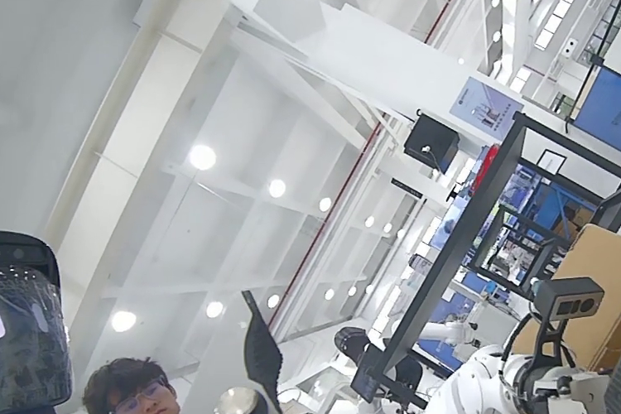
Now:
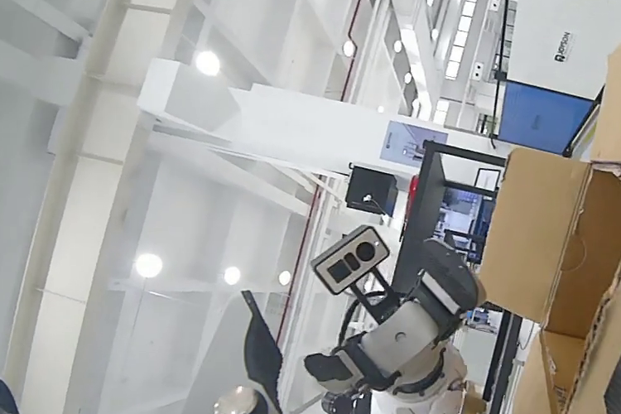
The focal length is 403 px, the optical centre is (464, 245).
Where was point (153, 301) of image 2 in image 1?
[199, 193]
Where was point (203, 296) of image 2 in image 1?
[245, 201]
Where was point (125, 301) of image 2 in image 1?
[173, 186]
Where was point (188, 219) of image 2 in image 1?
[250, 121]
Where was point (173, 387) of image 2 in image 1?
[200, 274]
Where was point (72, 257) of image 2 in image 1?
[137, 129]
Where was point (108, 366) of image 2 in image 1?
[147, 239]
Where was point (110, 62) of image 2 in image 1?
out of view
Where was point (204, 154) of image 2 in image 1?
[281, 62]
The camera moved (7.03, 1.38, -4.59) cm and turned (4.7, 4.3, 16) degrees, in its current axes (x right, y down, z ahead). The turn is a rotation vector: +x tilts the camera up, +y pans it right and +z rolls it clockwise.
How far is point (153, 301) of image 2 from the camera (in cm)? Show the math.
In image 1: (199, 193)
Lens distortion: small
Without the rotation = (199, 193) rotated by (-4.7, -4.3, -16) degrees = (154, 307)
Shift in y = 307 - 301 = 6 px, too small to triangulate
Estimated depth: about 381.3 cm
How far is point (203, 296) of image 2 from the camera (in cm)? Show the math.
In image 1: (245, 201)
Lens distortion: small
Without the rotation = (245, 201) rotated by (-4.7, -4.3, -16) degrees = (205, 302)
Shift in y = 302 - 296 = 6 px, too small to triangulate
Estimated depth: about 437.4 cm
